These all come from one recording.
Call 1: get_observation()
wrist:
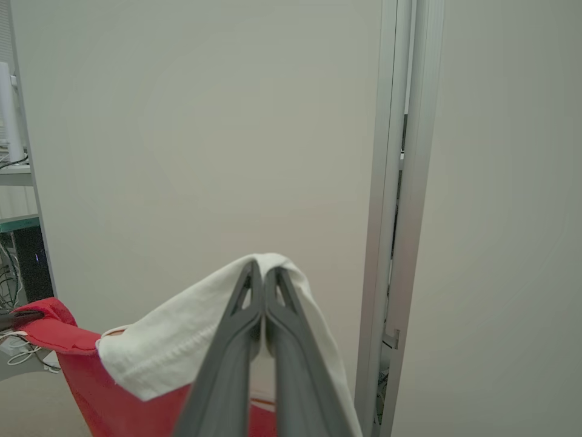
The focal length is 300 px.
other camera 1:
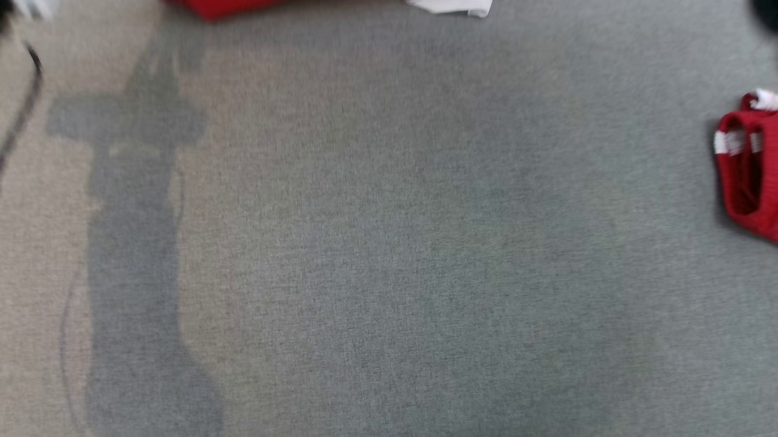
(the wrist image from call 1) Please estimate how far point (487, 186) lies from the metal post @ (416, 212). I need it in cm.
8.6 cm.
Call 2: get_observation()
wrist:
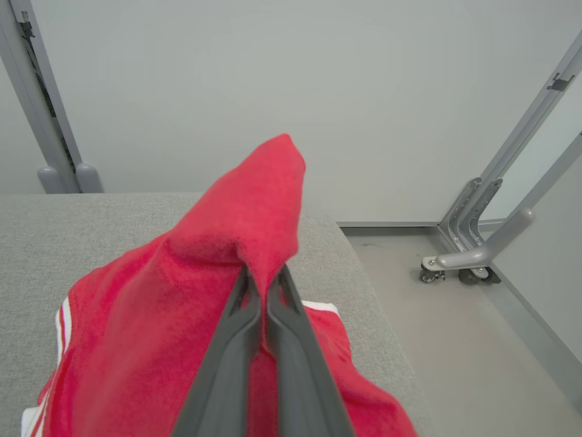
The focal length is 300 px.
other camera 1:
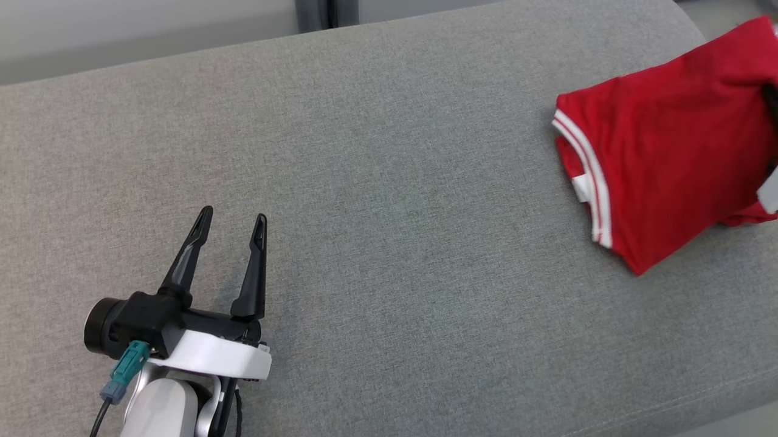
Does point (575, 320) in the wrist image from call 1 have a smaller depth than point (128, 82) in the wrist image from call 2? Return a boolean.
True
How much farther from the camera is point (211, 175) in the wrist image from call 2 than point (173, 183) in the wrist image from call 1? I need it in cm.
10.6 cm.
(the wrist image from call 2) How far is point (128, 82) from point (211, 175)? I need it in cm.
25.5 cm.
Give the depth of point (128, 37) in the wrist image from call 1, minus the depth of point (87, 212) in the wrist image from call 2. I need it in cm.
24.4 cm.
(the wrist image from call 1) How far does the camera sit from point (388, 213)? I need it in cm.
44.8 cm.
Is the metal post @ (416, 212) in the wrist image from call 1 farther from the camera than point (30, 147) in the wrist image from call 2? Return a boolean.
False
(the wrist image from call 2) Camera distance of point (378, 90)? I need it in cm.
62.5 cm.
